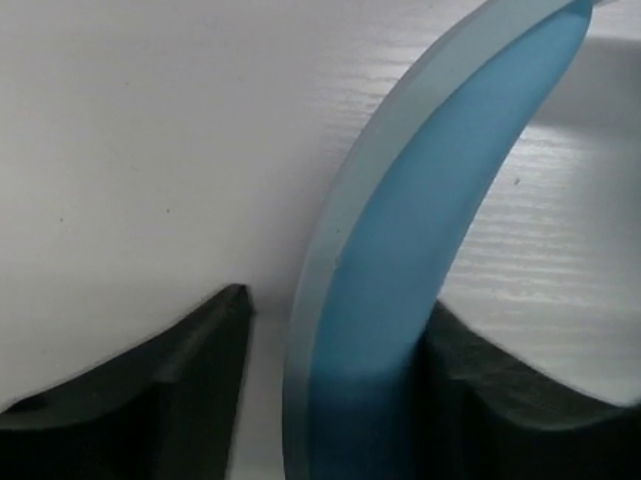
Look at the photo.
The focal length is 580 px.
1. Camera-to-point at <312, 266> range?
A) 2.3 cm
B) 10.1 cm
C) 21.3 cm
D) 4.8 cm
B) 10.1 cm
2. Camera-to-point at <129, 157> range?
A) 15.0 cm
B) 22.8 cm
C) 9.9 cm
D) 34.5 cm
A) 15.0 cm
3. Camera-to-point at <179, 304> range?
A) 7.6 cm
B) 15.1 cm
B) 15.1 cm
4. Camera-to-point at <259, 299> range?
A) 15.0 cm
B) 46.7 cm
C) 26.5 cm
A) 15.0 cm
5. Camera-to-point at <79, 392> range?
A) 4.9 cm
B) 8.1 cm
B) 8.1 cm
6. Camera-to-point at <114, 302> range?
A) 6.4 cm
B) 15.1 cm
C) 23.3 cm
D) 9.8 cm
B) 15.1 cm
